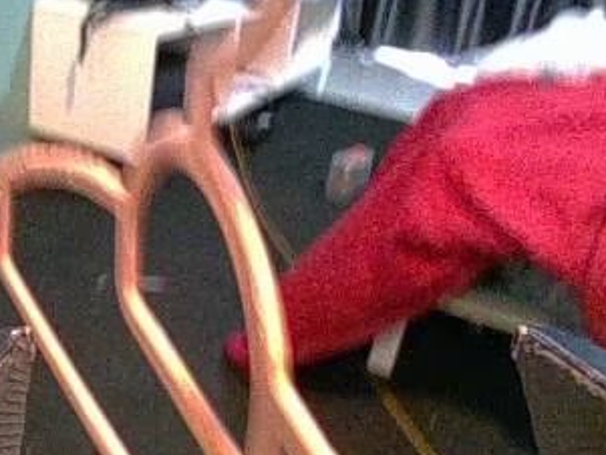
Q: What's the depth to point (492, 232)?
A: Approximately 1.25 m.
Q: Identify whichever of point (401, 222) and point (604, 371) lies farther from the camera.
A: That's point (401, 222).
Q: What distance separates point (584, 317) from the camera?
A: I'd estimate 1.20 m.
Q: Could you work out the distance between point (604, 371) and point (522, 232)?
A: Roughly 1.16 m.
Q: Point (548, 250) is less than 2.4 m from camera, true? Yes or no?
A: Yes.
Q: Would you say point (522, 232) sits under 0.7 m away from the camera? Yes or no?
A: No.
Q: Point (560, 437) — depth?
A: Looks like 0.10 m.
